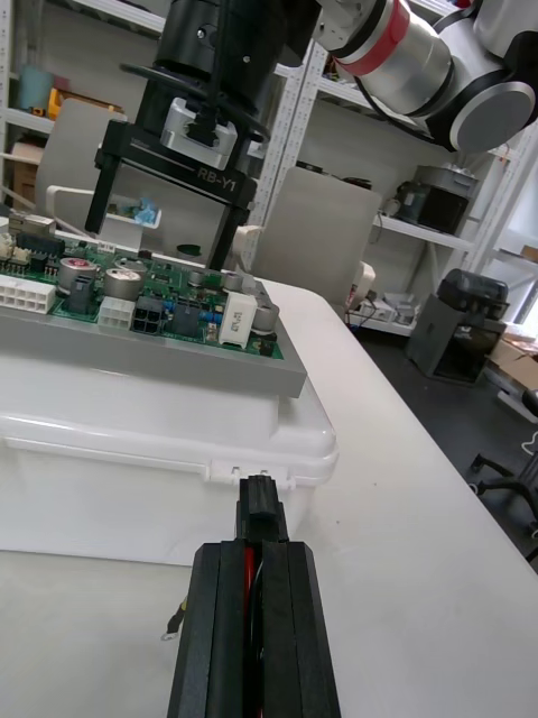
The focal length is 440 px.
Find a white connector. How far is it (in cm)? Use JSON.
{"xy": [27, 295], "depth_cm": 19.0}
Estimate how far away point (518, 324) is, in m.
3.172
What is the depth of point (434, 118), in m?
0.397
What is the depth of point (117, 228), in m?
2.373
